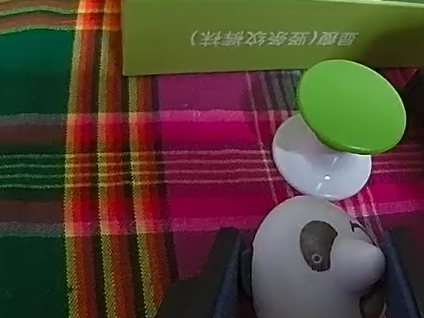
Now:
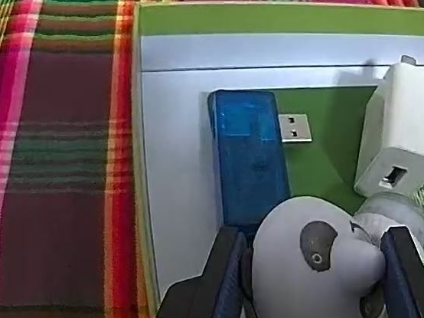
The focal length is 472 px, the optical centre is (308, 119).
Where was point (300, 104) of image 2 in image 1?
out of view
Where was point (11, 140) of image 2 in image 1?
out of view
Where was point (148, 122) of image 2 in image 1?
out of view
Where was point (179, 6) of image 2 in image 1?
out of view
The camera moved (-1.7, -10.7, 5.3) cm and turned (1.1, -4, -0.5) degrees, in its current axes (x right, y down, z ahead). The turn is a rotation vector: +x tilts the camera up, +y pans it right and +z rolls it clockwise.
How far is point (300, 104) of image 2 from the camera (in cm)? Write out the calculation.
Same point in image 1: out of view, so can't triangulate
Estimated depth ≈ 18.5 cm
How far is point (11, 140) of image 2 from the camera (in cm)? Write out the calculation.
Same point in image 1: out of view, so can't triangulate
Estimated depth ≈ 14.5 cm
